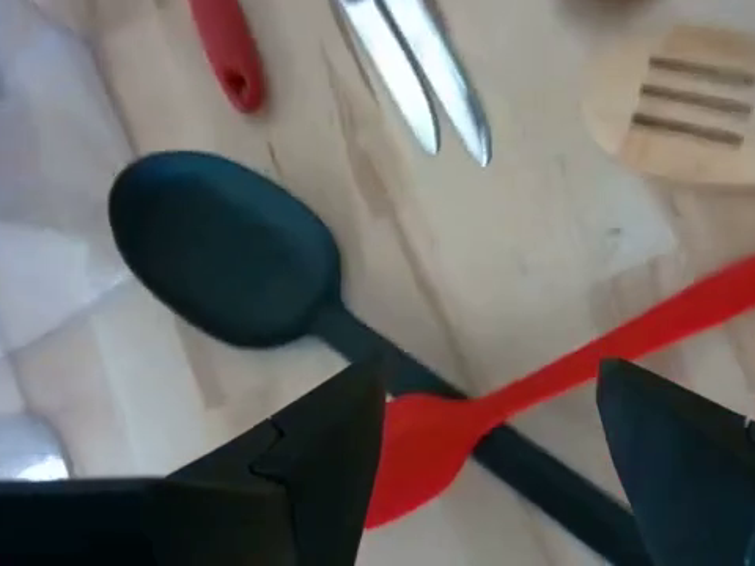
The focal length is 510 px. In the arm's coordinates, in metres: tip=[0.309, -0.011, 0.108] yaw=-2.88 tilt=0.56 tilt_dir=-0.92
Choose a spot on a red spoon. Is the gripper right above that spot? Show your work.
Red spoon: at (436, 426)
Where the gripper would land: (528, 374)
Gap right in the image ≈ -0.032 m
Gap up in the image ≈ -0.018 m
Image right, in the arm's axes = (cos(yaw), sin(yaw)) = (cos(-2.88), sin(-2.88)) = (-0.966, -0.259)
Image up, in the arm's axes = (-sin(yaw), cos(yaw)) = (0.259, -0.966)
Move = gap right * image right + gap up * image up = -0.032 * (-0.966, -0.259) + (-0.018) * (0.259, -0.966) = (0.026, 0.026) m
New position = tip + move = (0.309, -0.011) + (0.026, 0.026) = (0.335, 0.015) m
Distance to move = sqrt(0.026^2 + 0.026^2) = 0.037 m
Lined up (within 0.02 m)? 0.037 >= 0.02, so no
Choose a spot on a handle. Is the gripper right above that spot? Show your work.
Handle: at (230, 47)
Where the gripper would land: (528, 374)
Gap right in the image ≈ -0.133 m
Gap up in the image ≈ 0.150 m
Image right, in the arm's axes = (cos(yaw), sin(yaw)) = (cos(-2.88), sin(-2.88)) = (-0.966, -0.259)
Image up, in the arm's axes = (-sin(yaw), cos(yaw)) = (0.259, -0.966)
Move = gap right * image right + gap up * image up = -0.133 * (-0.966, -0.259) + 0.150 * (0.259, -0.966) = (0.167, -0.110) m
New position = tip + move = (0.309, -0.011) + (0.167, -0.110) = (0.476, -0.121) m
Distance to move = sqrt(0.167^2 + (-0.110)^2) = 0.200 m
Lined up (within 0.02 m)? 0.200 >= 0.02, so no
